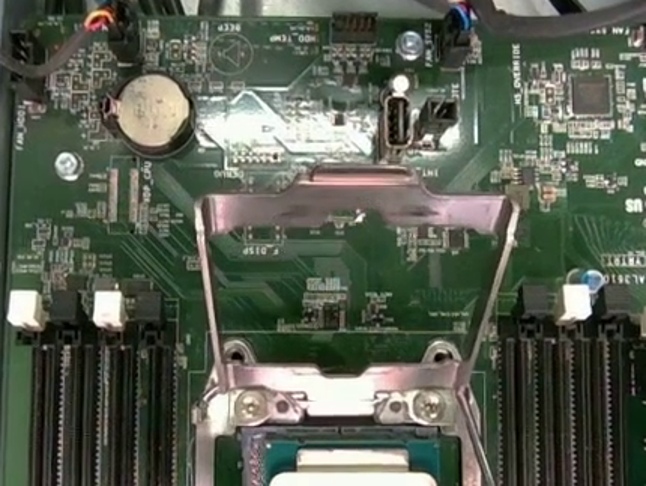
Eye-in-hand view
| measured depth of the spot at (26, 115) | 16.6 cm |
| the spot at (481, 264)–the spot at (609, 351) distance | 4.0 cm |
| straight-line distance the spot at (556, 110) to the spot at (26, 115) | 14.9 cm |
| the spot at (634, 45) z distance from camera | 17.7 cm |
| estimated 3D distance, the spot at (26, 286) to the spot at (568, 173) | 15.3 cm |
